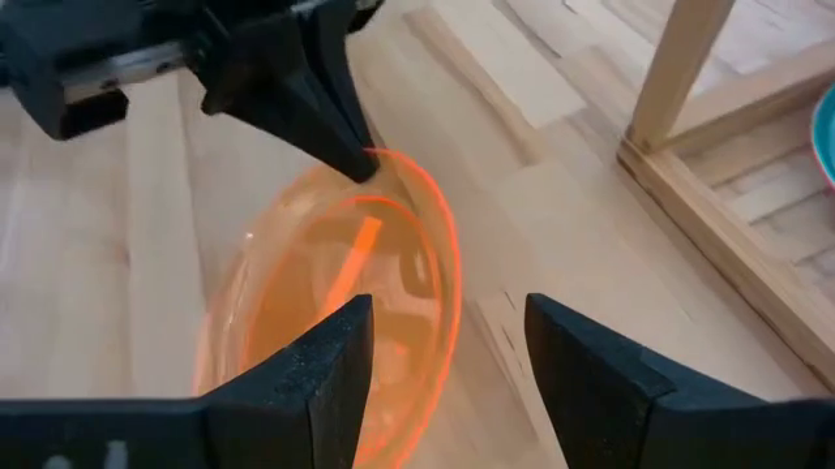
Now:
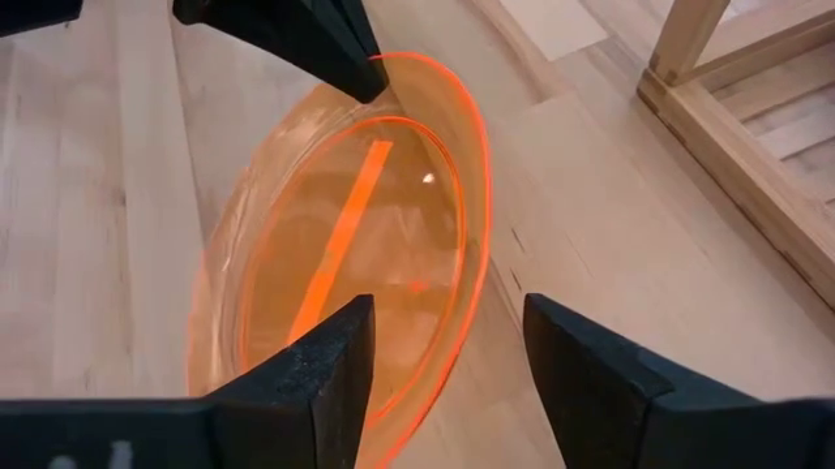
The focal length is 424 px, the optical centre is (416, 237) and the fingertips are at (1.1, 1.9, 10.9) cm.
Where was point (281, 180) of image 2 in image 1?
[280, 249]
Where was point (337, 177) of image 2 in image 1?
[332, 247]
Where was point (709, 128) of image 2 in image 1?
[682, 193]
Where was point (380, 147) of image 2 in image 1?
[372, 222]
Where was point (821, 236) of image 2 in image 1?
[789, 294]
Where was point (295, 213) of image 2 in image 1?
[293, 275]
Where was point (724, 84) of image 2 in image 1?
[695, 152]
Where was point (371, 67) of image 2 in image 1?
[365, 155]
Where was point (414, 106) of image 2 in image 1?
[400, 191]
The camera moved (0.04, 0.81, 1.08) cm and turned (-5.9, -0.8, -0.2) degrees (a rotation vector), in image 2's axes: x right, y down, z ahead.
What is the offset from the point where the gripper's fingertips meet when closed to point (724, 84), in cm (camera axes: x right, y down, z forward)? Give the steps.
Same point in image 1: (695, 152)
Lens distortion: small, but the parallax is too slight for a reliable depth
Depth ≈ 22.2 cm
Right of the camera ≈ 16.3 cm
Down from the camera ≈ -8.2 cm
Offset = (right, down, depth) − fingertips = (16.3, -8.2, 22.2) − (1.1, 1.9, 10.9) = (15.2, -10.1, 11.3) cm
Is that point where the fingertips would close? no
